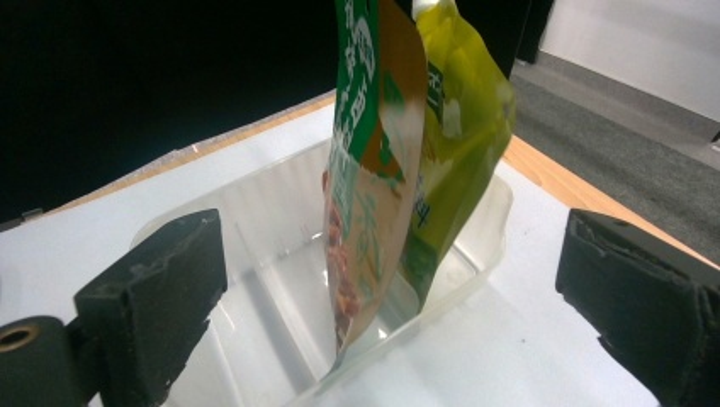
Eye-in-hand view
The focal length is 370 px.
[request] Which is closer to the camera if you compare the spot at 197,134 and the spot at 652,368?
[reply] the spot at 652,368
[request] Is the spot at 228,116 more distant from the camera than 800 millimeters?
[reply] yep
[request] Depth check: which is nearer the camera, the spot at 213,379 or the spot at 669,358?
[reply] the spot at 669,358
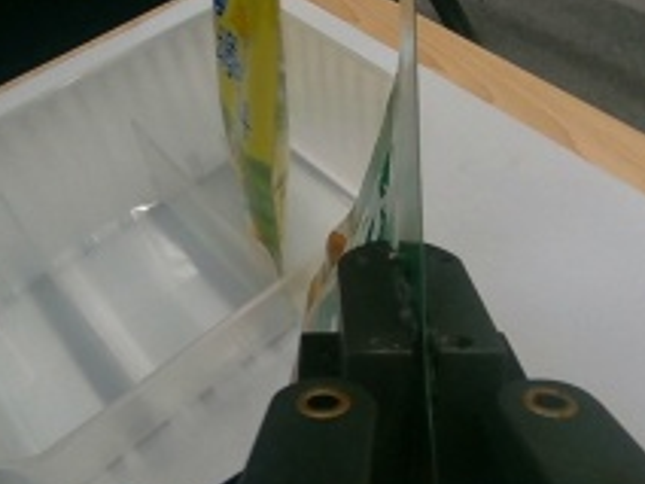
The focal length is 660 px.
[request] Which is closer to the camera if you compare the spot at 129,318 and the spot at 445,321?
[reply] the spot at 445,321
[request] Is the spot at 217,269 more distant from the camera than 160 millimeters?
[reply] yep
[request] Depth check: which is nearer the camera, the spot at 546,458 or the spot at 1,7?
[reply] the spot at 546,458
